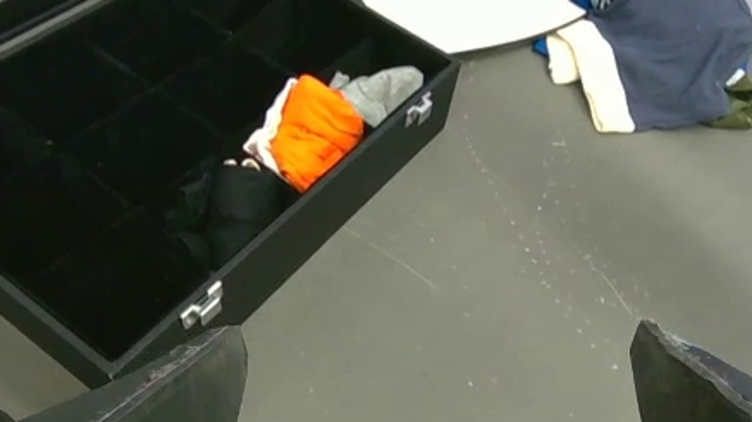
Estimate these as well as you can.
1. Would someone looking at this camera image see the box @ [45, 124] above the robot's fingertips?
Yes.
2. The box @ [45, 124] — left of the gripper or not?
Yes.
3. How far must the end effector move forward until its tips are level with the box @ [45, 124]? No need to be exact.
30 cm.
